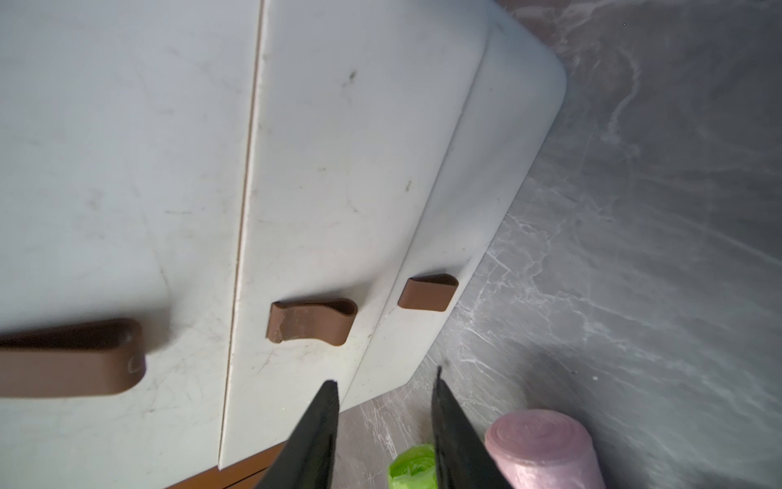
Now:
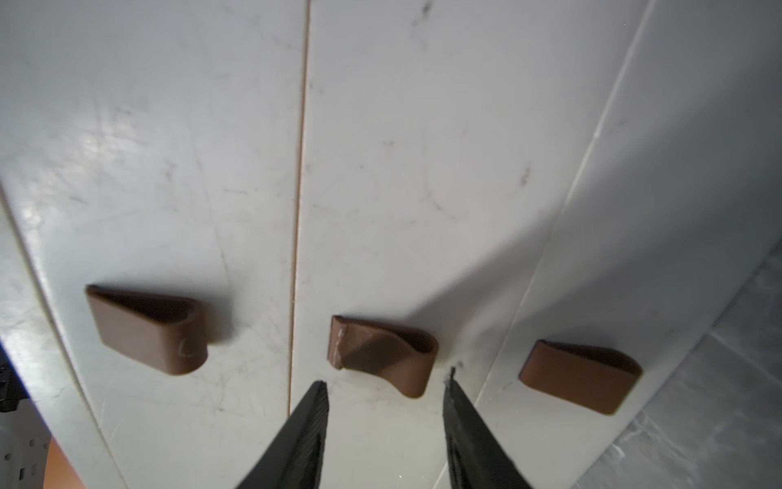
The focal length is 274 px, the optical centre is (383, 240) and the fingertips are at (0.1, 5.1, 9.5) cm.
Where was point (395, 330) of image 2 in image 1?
[325, 303]
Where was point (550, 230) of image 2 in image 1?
[421, 216]
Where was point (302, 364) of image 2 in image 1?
[243, 347]
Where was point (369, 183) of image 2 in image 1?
[305, 197]
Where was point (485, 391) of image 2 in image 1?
[380, 320]
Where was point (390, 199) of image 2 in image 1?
[321, 208]
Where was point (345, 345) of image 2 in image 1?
[286, 324]
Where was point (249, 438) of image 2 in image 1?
[184, 424]
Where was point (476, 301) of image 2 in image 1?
[378, 268]
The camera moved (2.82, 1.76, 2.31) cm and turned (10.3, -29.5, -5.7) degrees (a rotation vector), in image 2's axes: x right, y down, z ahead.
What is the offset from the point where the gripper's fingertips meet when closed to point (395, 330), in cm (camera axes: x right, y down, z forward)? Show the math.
Match in image 1: (325, 303)
Lens distortion: small
Corrected for the turn = (325, 303) rotated by (-10.3, 29.5, 5.7) degrees = (461, 361)
Shift in x = 461 - 395 = 66 px
Pixels from centre = 461 - 383 = 78 px
Depth = (focal length * move right - pixels from centre * move ahead) / shift = (274 * 2.82 - 78 * 2.31) / 66 = (772.68 - 180.18) / 66 = 592.5 / 66 = 9.0 cm
Right of the camera ≈ 0.4 cm
Down from the camera ≈ 2.8 cm
From the fingertips = (right, down, depth) - fingertips = (0.4, 2.8, 9.0) - (0.1, 5.1, 9.5) = (0.3, -2.3, -0.5) cm
Between the fingers? no
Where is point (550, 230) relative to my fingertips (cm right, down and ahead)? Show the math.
Match in image 1: (421, 216)
Lens distortion: small
Corrected for the turn = (421, 216) rotated by (-10.3, 29.5, 5.7) degrees = (593, 280)
Shift in y = 280 - 230 = 50 px
Pixels from centre = 280 - 240 = 40 px
Depth = (focal length * move down - pixels from centre * move ahead) / shift = (274 * 1.76 - 40 * 2.31) / 50 = (482.24 - 92.4) / 50 = 389.84 / 50 = 7.8 cm
Right of the camera = (x - centre x) * depth / focal length = (550 - 383) * 7.8 / 274 = 4.8 cm
Down from the camera = (y - centre y) * depth / focal length = (230 - 240) * 7.8 / 274 = -0.3 cm
From the fingertips = (right, down, depth) - fingertips = (4.8, -0.3, 7.8) - (0.1, 5.1, 9.5) = (4.7, -5.4, -1.7) cm
Between the fingers? no
